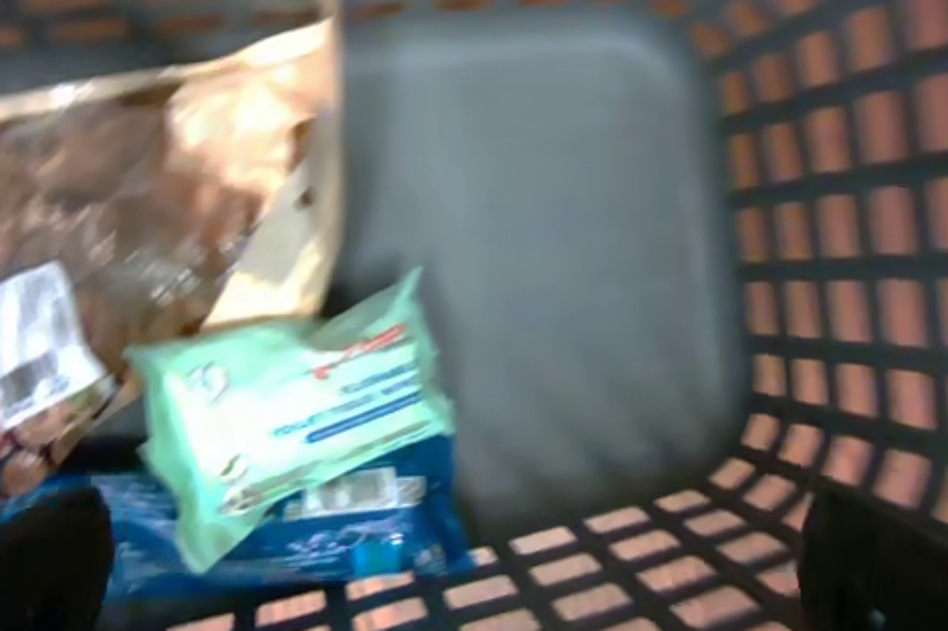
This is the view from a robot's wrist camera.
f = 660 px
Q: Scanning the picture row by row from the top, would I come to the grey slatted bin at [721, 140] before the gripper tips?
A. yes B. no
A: A
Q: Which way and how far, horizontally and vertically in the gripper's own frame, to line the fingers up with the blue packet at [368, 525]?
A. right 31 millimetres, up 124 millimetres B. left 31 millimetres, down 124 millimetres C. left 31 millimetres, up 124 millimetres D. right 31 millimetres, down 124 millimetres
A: B
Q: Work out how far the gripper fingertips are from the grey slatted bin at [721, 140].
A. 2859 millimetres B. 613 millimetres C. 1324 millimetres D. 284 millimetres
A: D
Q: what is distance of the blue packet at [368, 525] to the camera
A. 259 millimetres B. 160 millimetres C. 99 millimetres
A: A
